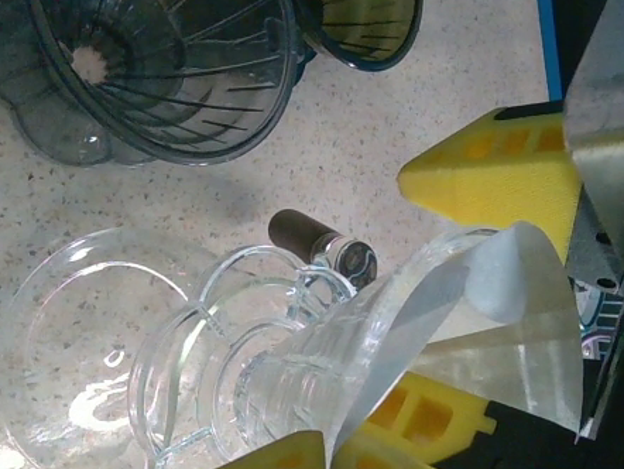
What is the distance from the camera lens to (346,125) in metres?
0.376

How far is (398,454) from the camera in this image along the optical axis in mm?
81

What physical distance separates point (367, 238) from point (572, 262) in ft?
0.715

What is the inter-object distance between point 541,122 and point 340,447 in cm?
11.7

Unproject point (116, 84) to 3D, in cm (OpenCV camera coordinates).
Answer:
(-8.8, -6.7, 25.1)

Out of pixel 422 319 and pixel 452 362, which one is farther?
pixel 452 362

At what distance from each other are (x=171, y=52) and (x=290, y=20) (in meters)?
0.056

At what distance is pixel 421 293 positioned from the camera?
11.1 cm

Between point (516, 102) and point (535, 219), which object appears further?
point (516, 102)

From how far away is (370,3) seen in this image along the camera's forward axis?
30.5 cm

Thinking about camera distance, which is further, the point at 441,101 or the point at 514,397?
the point at 441,101

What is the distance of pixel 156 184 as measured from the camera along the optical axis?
10.80 inches

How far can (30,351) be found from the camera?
0.230 metres

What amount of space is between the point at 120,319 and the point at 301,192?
0.451 ft

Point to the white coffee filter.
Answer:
(503,307)

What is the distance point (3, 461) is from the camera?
22.1cm

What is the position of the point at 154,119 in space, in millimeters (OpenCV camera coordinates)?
(-63, -46, 223)

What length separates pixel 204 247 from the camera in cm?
29.3

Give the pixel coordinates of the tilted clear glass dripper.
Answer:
[220,377]
